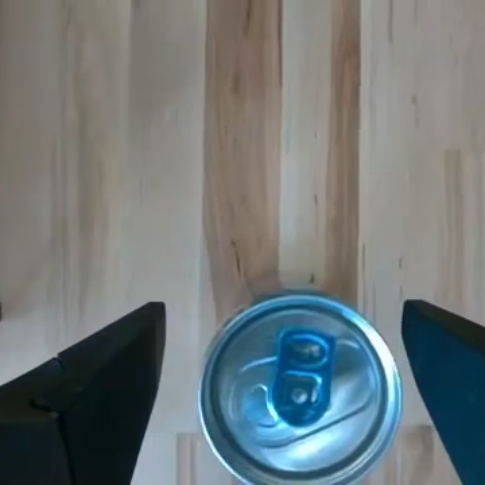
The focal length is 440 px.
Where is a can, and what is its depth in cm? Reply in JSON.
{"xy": [301, 379], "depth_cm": 17.6}
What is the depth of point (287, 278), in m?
0.244
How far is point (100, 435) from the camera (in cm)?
7.0
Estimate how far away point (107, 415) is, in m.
0.072
